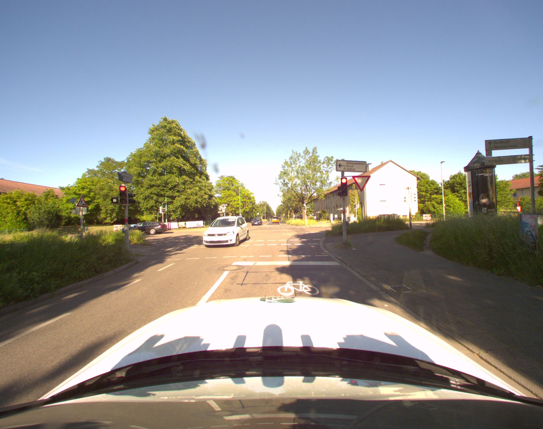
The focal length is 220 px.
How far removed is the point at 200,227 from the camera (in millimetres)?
33006

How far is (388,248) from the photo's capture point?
835 cm

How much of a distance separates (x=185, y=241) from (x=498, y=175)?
42.4 metres

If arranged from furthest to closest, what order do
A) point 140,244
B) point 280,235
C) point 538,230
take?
point 280,235 → point 140,244 → point 538,230

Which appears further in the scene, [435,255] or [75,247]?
[435,255]

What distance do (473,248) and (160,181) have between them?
31669 millimetres

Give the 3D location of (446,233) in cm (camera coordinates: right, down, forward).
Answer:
(568, 61, 693)

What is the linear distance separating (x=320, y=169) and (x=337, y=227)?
21.4 metres

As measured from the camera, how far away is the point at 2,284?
3909 millimetres

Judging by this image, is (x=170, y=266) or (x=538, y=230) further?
(x=170, y=266)

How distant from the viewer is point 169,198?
3009 centimetres

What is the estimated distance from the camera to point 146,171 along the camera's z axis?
3454cm

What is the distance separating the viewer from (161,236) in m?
20.4

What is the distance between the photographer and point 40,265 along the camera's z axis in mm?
5356

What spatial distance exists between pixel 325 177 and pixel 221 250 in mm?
30361

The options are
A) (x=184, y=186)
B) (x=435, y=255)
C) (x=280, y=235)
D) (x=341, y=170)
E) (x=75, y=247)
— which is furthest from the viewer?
(x=184, y=186)

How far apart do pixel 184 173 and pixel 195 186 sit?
243cm

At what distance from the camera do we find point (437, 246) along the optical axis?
7104 mm

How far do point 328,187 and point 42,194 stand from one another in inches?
2180

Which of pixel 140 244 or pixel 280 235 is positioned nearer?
pixel 140 244

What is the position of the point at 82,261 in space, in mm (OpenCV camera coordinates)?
(-5098, 1247, 5926)

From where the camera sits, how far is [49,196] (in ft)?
141

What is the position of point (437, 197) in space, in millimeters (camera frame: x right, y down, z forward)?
(26169, -2652, 33757)
